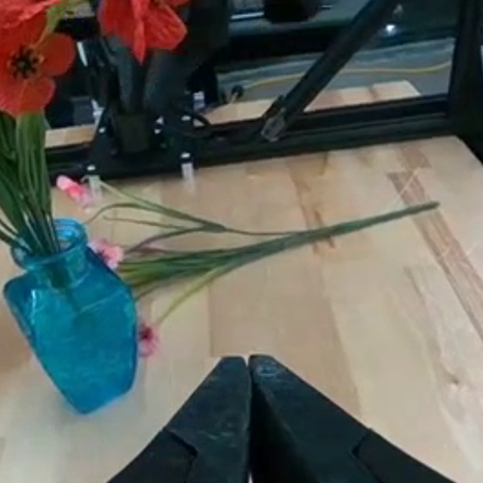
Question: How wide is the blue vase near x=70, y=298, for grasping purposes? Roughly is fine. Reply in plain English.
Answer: Around 3 in, I'd say.

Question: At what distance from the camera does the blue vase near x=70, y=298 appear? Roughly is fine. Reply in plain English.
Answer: Depth: 14 in.

